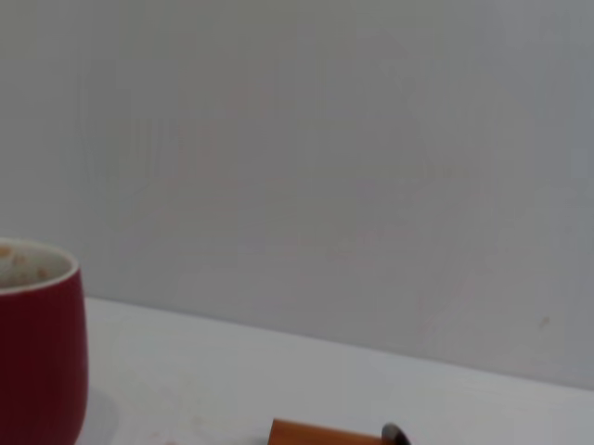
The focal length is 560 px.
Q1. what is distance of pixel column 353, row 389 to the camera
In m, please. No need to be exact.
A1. Roughly 0.36 metres.

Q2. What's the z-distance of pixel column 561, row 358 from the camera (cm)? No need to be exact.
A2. Roughly 42 centimetres.

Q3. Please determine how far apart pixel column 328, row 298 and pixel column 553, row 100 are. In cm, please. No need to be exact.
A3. Roughly 21 centimetres.

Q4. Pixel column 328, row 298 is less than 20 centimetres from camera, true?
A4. No.

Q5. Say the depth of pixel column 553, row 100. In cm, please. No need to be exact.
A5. Roughly 38 centimetres.

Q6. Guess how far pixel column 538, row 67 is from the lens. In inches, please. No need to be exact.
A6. Roughly 15 inches.

